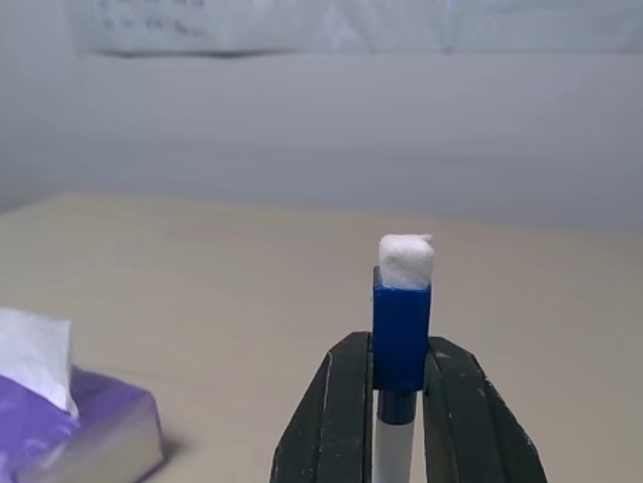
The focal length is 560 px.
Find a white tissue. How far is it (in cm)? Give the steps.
Pixel: (26, 351)
Edges: (27, 388), (46, 317)
Size in the image = √((46 − 27)² + (388 − 317)²) = 73 px
Real size ≈ 4.8 cm
Depth = focal length × real size ÷ size in the image = 560 × 4.8 ÷ 73 = 36.8 cm
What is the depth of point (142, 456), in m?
0.381
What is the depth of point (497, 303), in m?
0.670
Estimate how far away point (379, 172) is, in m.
1.425
